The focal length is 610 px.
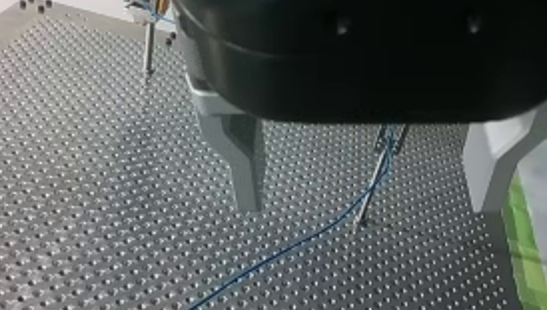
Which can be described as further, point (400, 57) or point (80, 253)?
point (80, 253)

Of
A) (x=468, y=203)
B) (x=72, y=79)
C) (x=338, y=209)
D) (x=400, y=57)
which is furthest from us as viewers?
(x=72, y=79)

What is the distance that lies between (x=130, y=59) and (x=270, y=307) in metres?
0.52

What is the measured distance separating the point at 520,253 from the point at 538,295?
73 mm

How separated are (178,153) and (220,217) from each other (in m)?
0.13

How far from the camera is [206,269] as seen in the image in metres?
0.62

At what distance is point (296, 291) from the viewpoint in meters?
0.62

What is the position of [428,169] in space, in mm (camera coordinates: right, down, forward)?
(228, 20, 881)

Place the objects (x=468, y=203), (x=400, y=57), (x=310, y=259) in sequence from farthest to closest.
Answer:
(x=468, y=203), (x=310, y=259), (x=400, y=57)

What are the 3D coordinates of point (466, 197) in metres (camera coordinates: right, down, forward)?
(0.271, 0.059, 0.835)

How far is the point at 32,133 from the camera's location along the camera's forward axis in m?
0.76

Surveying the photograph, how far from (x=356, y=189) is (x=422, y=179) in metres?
0.12

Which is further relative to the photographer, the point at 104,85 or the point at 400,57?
the point at 104,85

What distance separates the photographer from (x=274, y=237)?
27.02 inches

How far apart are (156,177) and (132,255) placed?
135mm

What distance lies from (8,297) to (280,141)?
0.42 m

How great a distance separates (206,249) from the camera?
0.65 meters

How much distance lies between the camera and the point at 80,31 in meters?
1.01

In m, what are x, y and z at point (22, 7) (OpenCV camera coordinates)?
(-0.407, -0.240, 1.039)

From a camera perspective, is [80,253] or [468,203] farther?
[468,203]

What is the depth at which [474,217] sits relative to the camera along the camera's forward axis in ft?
2.62

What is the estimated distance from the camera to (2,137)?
0.74 metres

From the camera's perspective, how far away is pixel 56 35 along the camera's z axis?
984 millimetres
